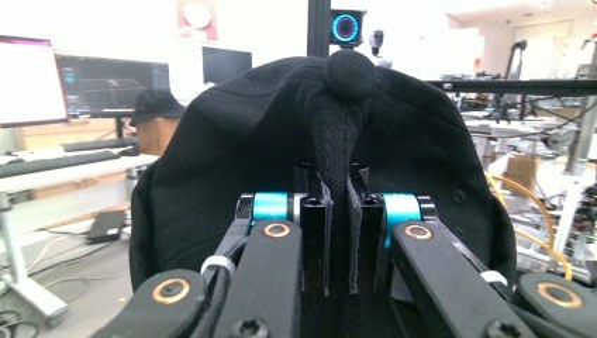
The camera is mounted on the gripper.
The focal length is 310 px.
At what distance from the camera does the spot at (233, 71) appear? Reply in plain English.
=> In this image, the depth of the spot at (233, 71) is roughly 3.31 m.
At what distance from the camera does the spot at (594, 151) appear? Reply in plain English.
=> In this image, the depth of the spot at (594, 151) is roughly 1.83 m.
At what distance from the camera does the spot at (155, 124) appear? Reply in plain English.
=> In this image, the depth of the spot at (155, 124) is roughly 1.45 m.
